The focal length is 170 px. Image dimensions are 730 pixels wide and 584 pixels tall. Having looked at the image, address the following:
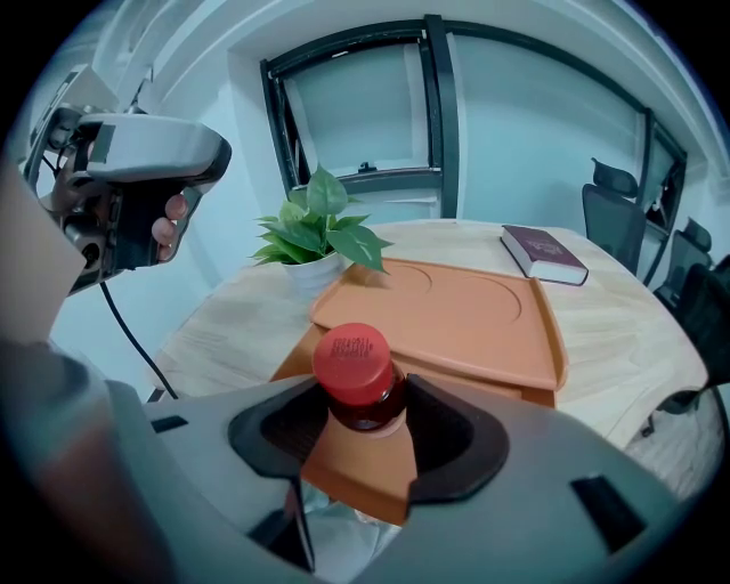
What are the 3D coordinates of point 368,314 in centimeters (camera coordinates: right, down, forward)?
(0.2, 2.4, 17.9)

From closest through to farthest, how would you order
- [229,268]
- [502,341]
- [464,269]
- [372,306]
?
[502,341] < [372,306] < [464,269] < [229,268]

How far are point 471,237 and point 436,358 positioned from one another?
475mm

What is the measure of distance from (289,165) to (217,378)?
1.129 m

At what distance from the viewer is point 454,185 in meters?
0.735

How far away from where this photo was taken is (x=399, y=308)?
0.178 metres

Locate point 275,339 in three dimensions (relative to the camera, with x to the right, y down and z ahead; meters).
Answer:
(-0.148, 0.078, 0.256)

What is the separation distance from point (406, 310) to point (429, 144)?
110.9 cm

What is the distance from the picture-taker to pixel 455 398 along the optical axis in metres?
0.068

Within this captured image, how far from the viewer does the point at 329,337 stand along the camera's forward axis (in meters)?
0.085

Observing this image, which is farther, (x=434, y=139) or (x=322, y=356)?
(x=434, y=139)

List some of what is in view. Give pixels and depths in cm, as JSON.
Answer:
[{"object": "bottle", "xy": [355, 372], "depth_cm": 7.3}, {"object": "box", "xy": [457, 309], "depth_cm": 16.3}]

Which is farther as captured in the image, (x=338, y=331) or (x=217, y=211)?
(x=217, y=211)

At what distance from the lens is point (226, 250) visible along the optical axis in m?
0.882

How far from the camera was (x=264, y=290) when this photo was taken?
1.253 feet

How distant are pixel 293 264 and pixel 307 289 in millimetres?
45

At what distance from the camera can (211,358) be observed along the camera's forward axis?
232 mm

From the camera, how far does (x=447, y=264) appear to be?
36.4 cm
